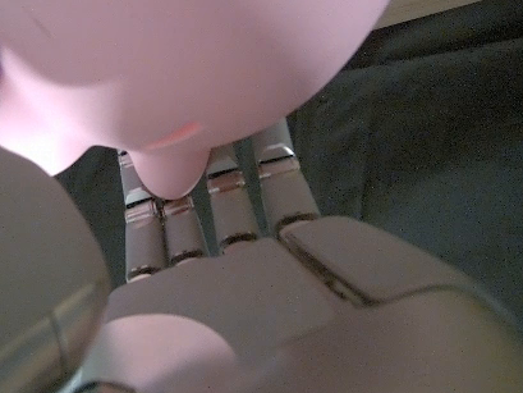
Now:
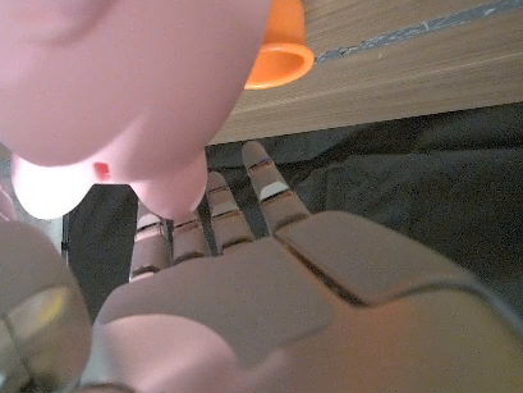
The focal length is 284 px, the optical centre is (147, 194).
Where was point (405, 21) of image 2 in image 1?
out of view
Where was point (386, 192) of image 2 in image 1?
[350, 106]
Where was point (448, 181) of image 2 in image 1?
[403, 88]
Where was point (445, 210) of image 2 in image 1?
[400, 116]
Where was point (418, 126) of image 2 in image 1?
[379, 38]
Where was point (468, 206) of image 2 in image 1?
[419, 110]
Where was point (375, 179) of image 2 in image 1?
[340, 95]
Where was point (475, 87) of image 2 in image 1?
out of view
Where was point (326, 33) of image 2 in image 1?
out of view
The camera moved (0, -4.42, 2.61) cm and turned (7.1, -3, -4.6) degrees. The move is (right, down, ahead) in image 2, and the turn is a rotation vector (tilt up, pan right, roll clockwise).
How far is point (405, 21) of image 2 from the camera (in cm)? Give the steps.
Same point in image 1: out of view, so can't triangulate
Depth by eye: about 20.4 cm
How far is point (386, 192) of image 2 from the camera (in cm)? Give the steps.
Same point in image 1: (350, 106)
Lens distortion: small, but non-square pixels can throw off triangulation
Depth by eye: about 43.1 cm
